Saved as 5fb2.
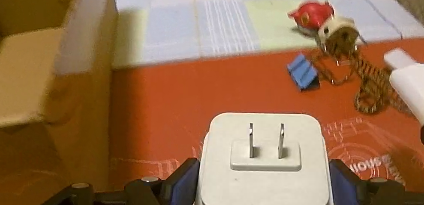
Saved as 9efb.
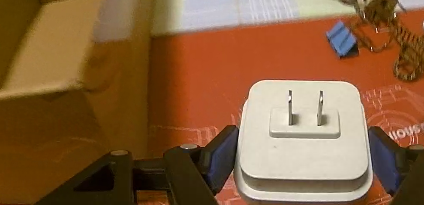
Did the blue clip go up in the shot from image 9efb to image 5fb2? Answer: No
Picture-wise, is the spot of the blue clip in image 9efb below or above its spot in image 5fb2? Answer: Above
